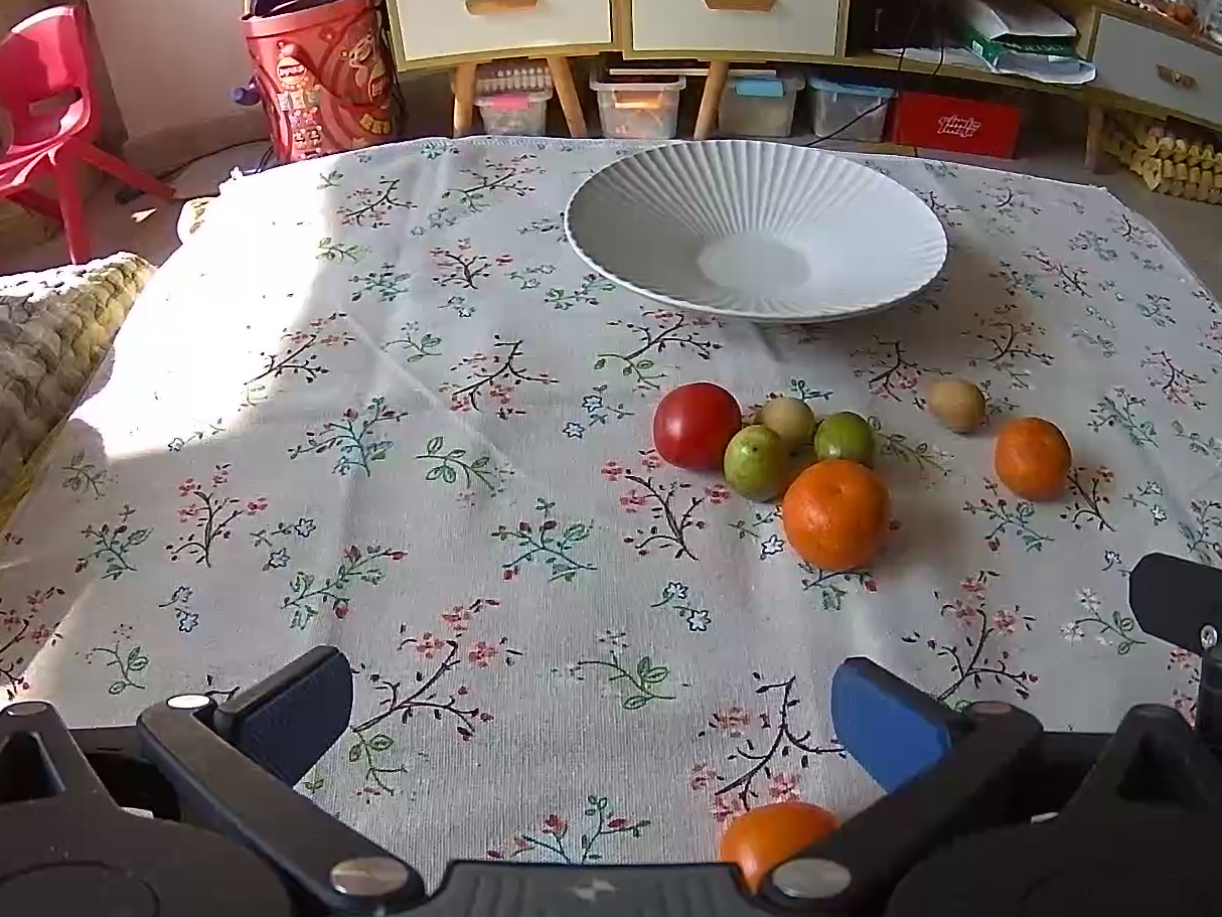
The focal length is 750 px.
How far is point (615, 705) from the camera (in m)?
0.241
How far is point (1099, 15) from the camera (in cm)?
95.7
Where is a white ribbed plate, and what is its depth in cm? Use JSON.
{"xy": [729, 226], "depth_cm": 42.9}
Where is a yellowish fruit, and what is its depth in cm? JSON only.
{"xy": [953, 400], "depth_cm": 31.2}
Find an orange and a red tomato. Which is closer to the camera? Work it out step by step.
Orange: pixel (835, 508), depth ≈ 25.5 cm
Red tomato: pixel (696, 418), depth ≈ 29.8 cm
Comparison: 25.5 < 29.8
Closer to the camera: orange
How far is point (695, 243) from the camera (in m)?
0.419
